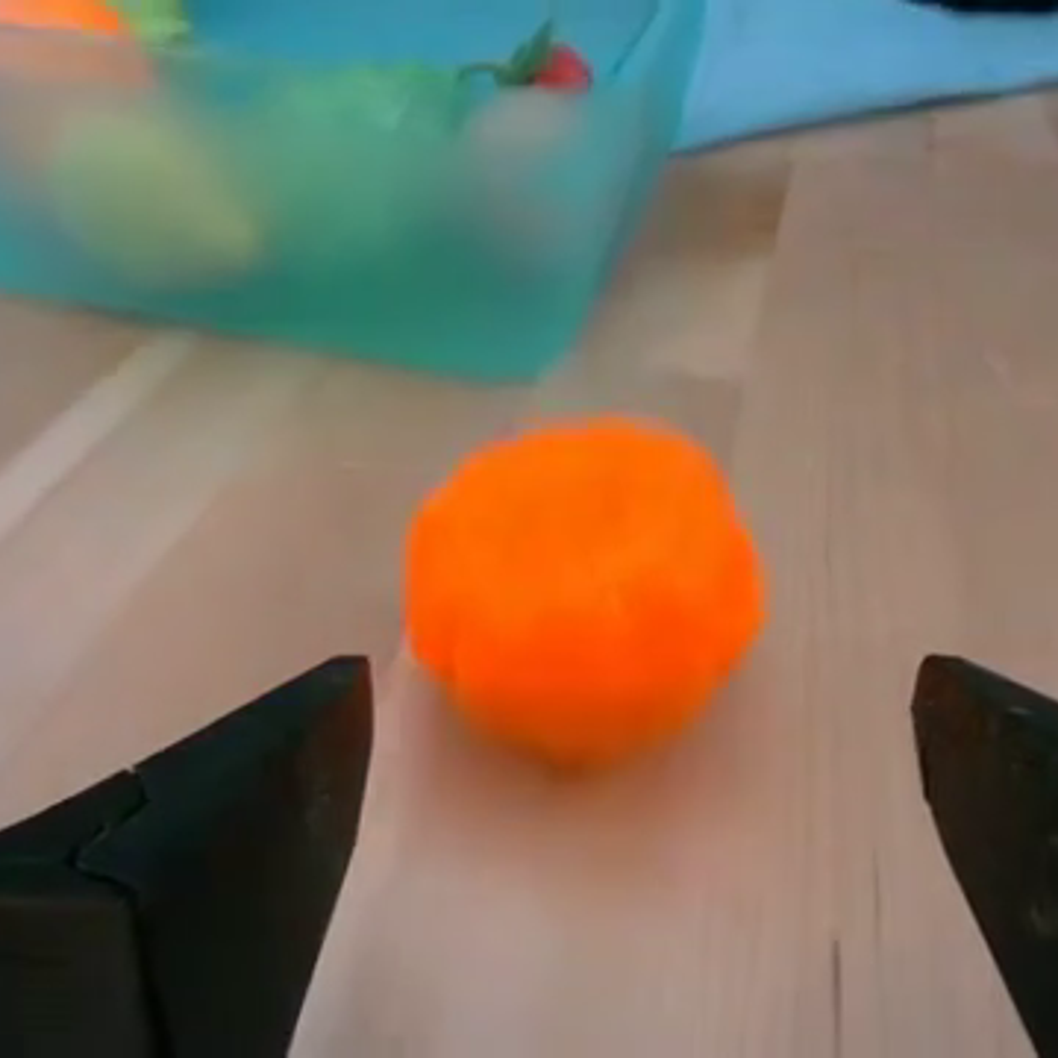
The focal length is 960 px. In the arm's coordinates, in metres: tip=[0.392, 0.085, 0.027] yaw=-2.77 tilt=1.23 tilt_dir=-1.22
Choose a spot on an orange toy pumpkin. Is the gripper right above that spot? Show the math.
Orange toy pumpkin: at (583, 583)
Where the gripper would land: (612, 862)
Gap right in the picture ≈ -0.006 m
Gap up in the picture ≈ 0.016 m
Picture right, in the arm's axes = (cos(yaw), sin(yaw)) = (cos(-2.77), sin(-2.77)) = (-0.932, -0.363)
Picture up, in the arm's axes = (-sin(yaw), cos(yaw)) = (0.363, -0.932)
Move = gap right × picture right + gap up × picture up = -0.006 × (-0.932, -0.363) + 0.016 × (0.363, -0.932) = (0.011, -0.013) m
New position = tip + move = (0.392, 0.085) + (0.011, -0.013) = (0.403, 0.072) m
Distance to move = √(0.011² + (-0.013)²) = 0.017 m
Lined up (within 0.02 m)? 0.017 < 0.02, so yes
